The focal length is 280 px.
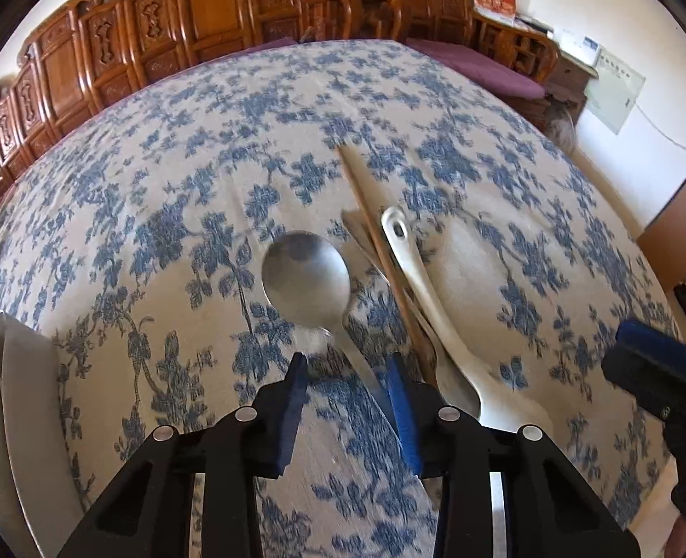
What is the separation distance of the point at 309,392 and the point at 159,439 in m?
0.073

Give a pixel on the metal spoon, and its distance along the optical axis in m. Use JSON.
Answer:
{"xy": [306, 276], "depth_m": 0.140}

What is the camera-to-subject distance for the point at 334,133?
22.5 cm

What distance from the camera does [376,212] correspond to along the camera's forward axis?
0.581ft

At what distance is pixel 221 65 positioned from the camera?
1.237 feet

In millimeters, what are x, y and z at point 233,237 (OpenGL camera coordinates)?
(-69, 26, -166)

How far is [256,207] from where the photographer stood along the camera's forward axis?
179 mm

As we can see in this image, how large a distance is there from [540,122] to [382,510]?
1273 millimetres

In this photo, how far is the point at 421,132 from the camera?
0.231 meters

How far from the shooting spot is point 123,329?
134mm

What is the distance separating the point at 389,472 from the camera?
0.103 metres

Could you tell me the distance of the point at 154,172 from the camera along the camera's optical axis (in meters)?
0.208

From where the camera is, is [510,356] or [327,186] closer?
[510,356]

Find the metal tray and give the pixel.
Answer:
(8, 392)

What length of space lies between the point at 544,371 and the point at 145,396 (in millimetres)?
221

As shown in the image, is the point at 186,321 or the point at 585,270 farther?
the point at 585,270

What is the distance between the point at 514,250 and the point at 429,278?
0.230ft

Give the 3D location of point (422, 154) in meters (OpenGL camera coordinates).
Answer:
(0.065, 0.104, -0.212)

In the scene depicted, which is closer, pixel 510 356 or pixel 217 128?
pixel 510 356

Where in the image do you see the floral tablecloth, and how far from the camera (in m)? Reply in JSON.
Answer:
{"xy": [165, 184], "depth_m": 0.197}
